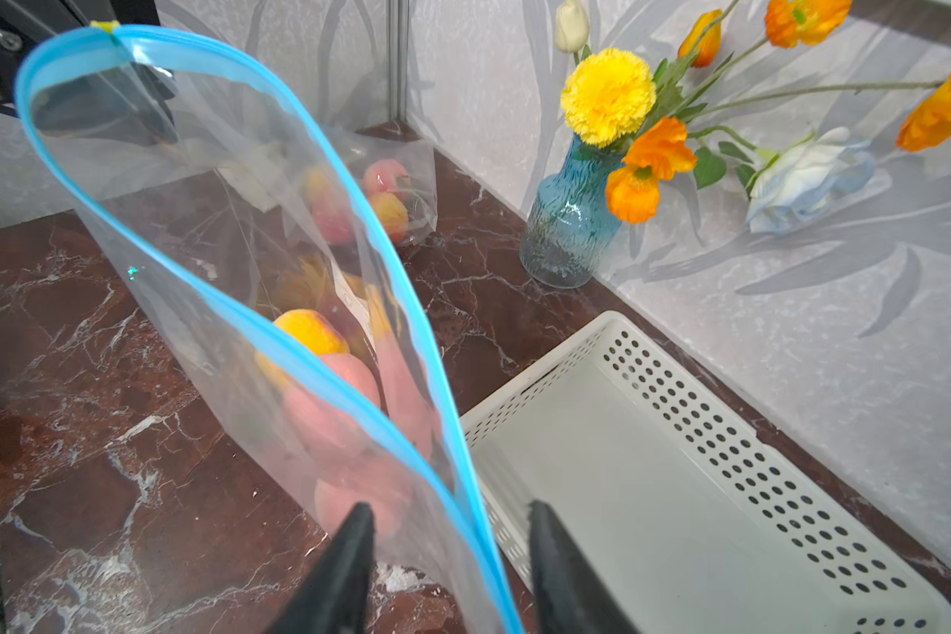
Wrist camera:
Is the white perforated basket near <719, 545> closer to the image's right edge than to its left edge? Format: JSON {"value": "yes"}
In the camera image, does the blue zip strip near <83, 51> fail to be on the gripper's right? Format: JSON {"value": "yes"}
